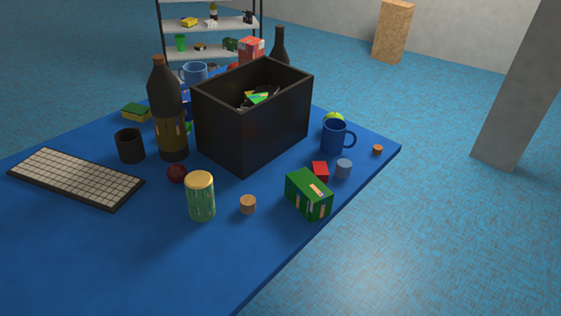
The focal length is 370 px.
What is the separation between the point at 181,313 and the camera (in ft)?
2.461

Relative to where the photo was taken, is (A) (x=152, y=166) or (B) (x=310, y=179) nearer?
(B) (x=310, y=179)

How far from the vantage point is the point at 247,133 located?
0.974 meters

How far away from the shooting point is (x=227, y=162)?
106.6cm

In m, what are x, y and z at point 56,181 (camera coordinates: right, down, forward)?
(-0.597, 0.062, 0.998)

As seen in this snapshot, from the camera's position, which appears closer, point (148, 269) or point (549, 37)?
point (148, 269)

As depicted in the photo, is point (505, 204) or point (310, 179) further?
point (505, 204)

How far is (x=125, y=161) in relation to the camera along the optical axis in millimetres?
1083

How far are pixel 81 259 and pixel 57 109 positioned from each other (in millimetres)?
1927

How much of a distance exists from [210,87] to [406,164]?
142.5 centimetres

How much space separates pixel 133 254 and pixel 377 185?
4.653ft

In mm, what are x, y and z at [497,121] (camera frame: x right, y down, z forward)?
(1170, -198, 2023)

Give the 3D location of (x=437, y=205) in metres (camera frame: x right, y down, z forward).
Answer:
(0.790, 0.241, 1.888)

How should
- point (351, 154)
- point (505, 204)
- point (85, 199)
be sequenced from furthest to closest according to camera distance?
1. point (505, 204)
2. point (351, 154)
3. point (85, 199)

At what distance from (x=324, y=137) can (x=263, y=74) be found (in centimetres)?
29.4

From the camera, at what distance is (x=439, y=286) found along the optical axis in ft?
5.024

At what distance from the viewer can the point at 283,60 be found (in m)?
1.222

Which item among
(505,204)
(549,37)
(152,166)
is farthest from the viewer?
(505,204)

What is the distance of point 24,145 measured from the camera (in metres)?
2.103

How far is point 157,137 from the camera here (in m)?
1.063

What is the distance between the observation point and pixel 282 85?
46.97 inches

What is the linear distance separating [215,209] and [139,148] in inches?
12.45

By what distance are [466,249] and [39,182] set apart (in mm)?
1665
